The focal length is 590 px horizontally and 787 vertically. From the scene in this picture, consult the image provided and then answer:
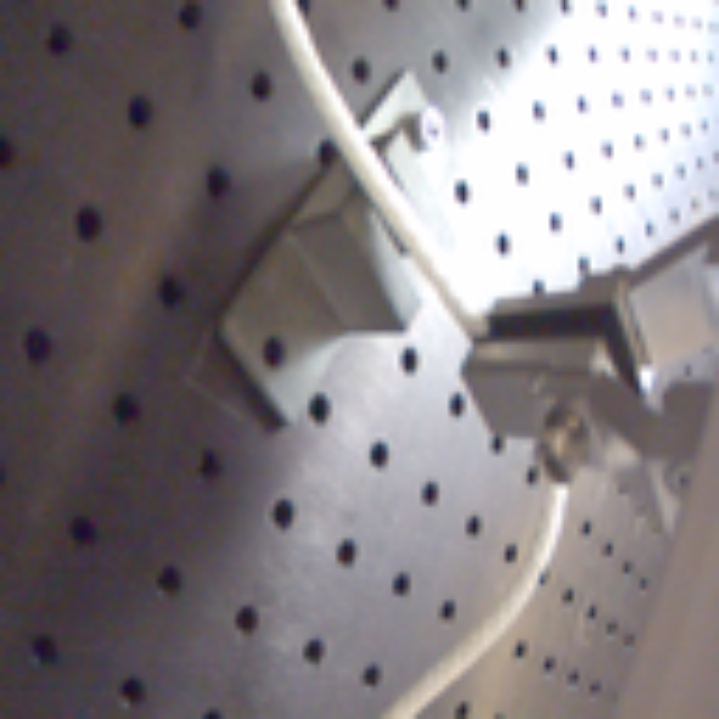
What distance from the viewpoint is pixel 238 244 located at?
0.153 m

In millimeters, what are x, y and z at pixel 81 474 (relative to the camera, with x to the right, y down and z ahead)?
(-68, 20, 130)

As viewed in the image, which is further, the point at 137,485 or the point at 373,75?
the point at 373,75

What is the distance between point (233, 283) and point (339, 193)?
0.033m

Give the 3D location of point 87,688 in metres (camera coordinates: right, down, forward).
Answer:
(-0.071, 0.062, 0.130)

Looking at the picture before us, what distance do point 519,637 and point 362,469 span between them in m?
0.104

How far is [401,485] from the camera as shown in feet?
0.623

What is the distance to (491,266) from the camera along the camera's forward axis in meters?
0.213

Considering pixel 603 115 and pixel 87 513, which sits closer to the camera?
pixel 87 513

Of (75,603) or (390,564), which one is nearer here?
(75,603)

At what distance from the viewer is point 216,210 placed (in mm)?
149

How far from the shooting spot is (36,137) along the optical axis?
0.120 m

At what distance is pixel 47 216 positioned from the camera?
0.123 metres

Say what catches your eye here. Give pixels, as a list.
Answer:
- cable (362, 143)

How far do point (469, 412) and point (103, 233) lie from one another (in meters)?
0.131

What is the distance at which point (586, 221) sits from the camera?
25.1 centimetres

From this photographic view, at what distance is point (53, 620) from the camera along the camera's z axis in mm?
126

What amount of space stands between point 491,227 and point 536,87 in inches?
2.21
